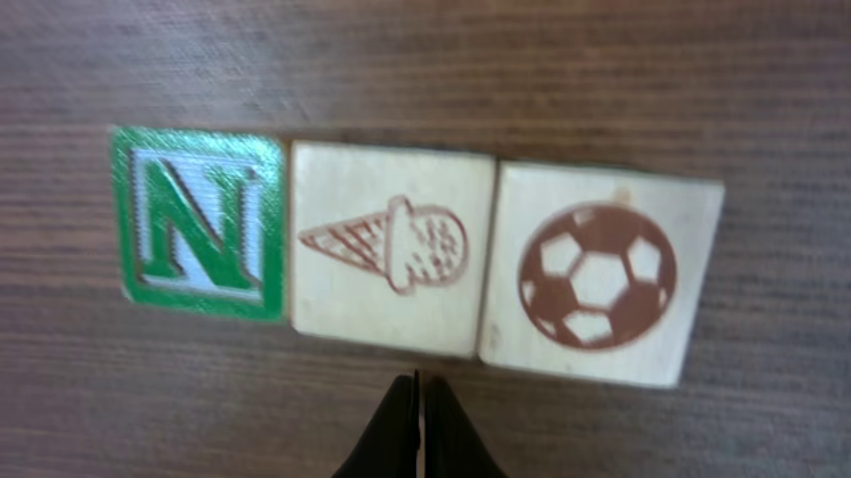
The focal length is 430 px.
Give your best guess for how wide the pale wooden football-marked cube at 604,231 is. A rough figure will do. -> 1 in
